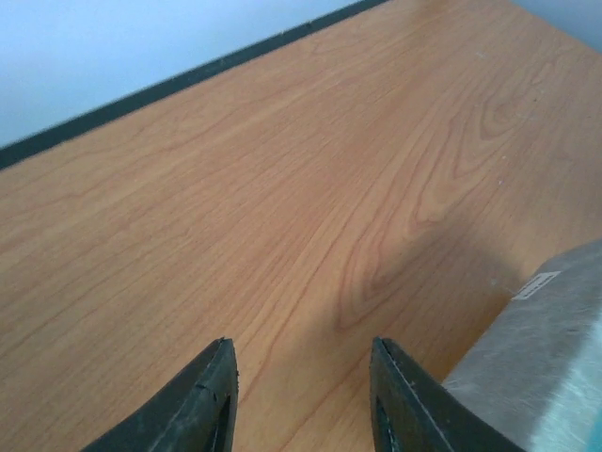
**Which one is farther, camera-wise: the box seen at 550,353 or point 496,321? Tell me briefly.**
Point 496,321 is the farther one.

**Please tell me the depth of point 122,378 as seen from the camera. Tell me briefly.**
It's 6.5 inches away.

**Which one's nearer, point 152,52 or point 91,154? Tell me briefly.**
Going with point 91,154.

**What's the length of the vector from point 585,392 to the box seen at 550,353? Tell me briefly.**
It comes to 0.6 inches.

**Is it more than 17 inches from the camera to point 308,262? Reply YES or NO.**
NO

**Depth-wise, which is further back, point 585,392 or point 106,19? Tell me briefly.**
Point 106,19 is further away.

